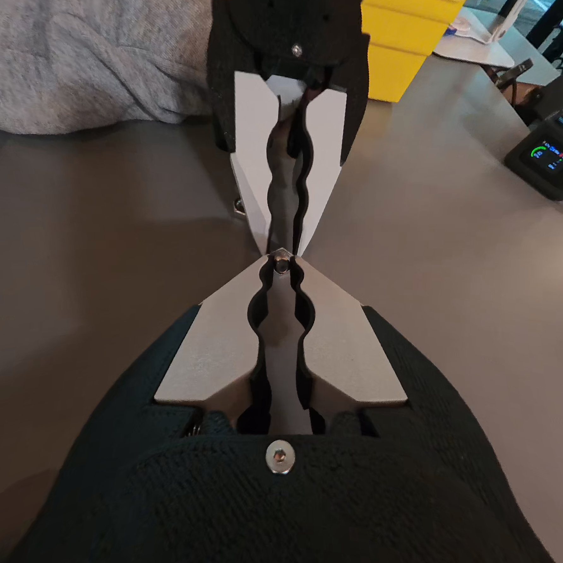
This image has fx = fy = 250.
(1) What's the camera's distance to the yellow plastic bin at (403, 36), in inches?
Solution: Close to 9.5 in.
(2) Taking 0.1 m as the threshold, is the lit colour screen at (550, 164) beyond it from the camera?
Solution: yes
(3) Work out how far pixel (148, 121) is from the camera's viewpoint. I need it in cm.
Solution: Roughly 23.3 cm from the viewpoint.
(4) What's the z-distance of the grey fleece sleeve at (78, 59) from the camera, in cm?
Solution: I'd estimate 17.8 cm.
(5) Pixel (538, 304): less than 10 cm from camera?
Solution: no
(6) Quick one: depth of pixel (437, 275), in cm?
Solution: Roughly 20.6 cm from the viewpoint.
